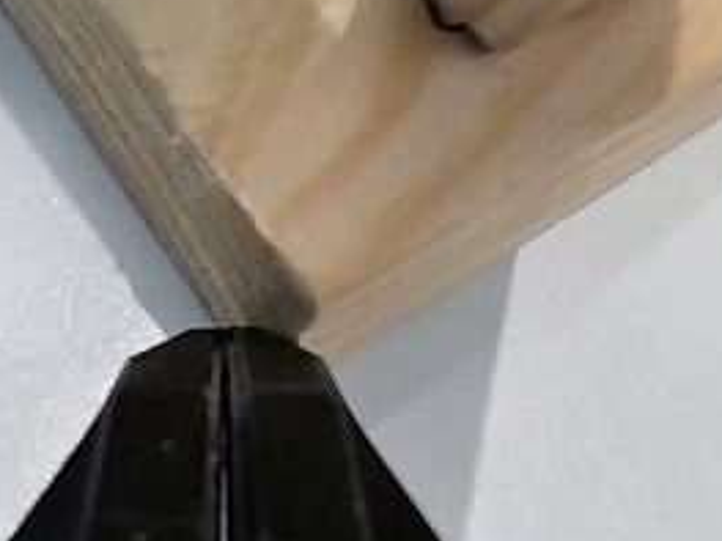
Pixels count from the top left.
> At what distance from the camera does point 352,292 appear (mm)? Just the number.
84
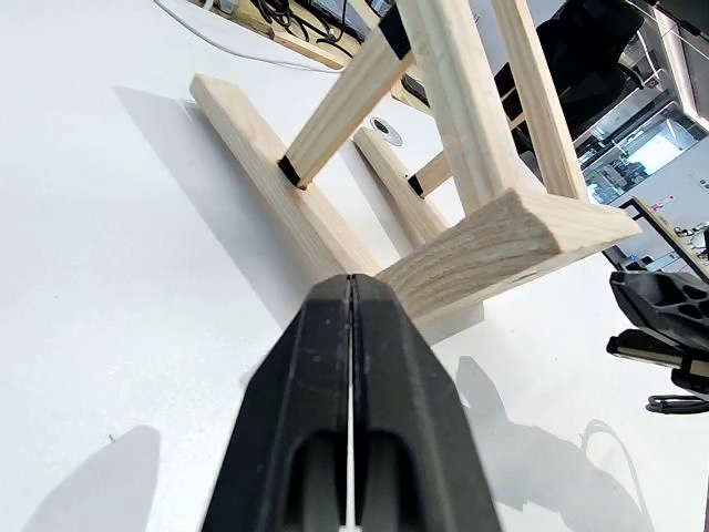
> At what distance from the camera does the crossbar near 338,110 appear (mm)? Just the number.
201
